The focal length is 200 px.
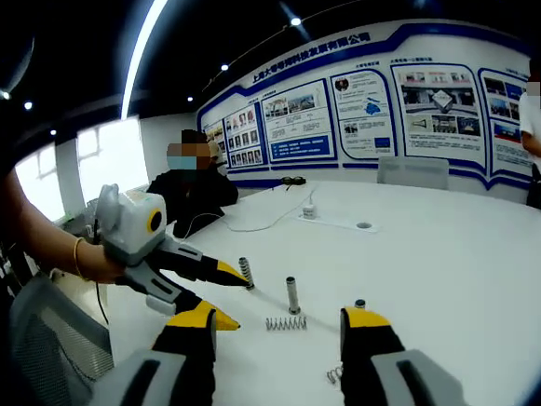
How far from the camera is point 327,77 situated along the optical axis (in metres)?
1.989

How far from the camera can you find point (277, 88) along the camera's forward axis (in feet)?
8.427

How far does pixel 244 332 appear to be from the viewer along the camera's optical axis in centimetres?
21.1

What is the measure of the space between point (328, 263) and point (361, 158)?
2.044 m

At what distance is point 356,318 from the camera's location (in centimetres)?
7.2

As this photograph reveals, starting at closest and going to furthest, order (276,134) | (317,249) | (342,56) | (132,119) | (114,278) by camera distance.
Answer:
(114,278), (317,249), (342,56), (276,134), (132,119)

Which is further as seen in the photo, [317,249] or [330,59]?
[330,59]

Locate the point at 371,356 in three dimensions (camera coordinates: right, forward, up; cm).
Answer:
(3.3, 4.4, -5.0)

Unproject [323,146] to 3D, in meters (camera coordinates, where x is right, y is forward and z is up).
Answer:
(0.668, 2.371, 0.728)

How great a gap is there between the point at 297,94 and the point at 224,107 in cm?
179.8

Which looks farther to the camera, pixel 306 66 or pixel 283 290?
pixel 306 66

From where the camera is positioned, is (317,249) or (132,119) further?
(132,119)

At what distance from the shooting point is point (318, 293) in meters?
0.266

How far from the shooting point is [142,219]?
0.159m

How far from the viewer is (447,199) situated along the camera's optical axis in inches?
21.53

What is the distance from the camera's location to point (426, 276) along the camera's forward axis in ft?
0.758

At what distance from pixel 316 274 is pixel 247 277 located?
0.119 m

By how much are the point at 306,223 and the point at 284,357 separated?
410 millimetres

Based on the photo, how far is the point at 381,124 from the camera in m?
1.743

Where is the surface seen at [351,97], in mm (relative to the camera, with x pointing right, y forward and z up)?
(905, 1878, 1234)

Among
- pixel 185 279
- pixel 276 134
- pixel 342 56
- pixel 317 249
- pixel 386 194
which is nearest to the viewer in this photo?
pixel 185 279

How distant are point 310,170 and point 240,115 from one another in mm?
1725
